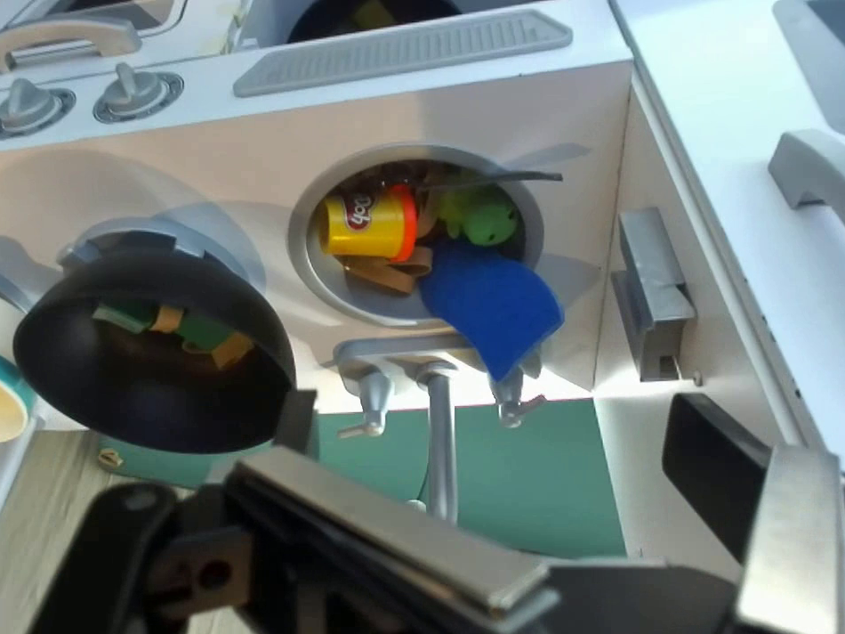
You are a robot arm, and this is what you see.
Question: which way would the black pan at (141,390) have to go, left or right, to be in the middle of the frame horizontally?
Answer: right

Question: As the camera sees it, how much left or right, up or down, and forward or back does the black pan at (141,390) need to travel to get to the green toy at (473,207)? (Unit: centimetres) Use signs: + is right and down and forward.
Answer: [+22.4, -11.9, -4.8]

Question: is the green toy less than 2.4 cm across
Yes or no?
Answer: no

